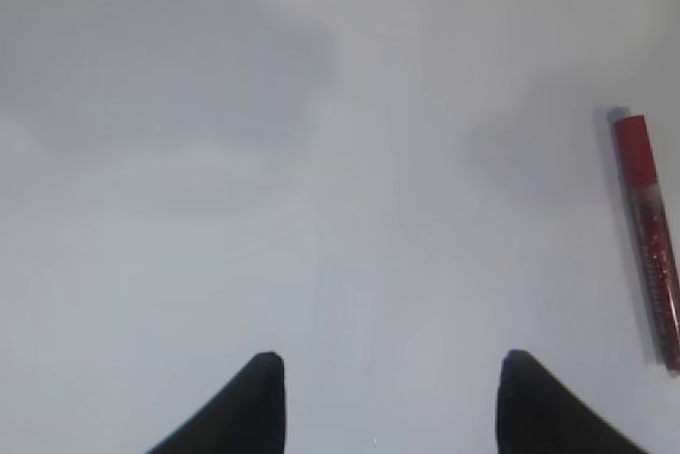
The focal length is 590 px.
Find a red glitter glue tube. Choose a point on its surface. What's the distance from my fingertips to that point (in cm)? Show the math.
Where the fingertips would meet: pixel (393, 392), depth ~ 12.0 cm
Red glitter glue tube: pixel (637, 161), depth ~ 27.0 cm
Forward = object depth - fingertip depth = 27.0 - 12.0 = 15.0 cm
Right of the fingertips ~ 11.4 cm
Down from the fingertips ~ -6.6 cm
Total distance = sqrt(forward**2 + right**2 + down**2) = sqrt(15.0**2 + 11.4**2 + (-6.6)**2) = 20.0 cm
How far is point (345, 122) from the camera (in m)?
0.26
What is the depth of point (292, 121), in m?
0.26
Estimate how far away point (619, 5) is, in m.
0.27
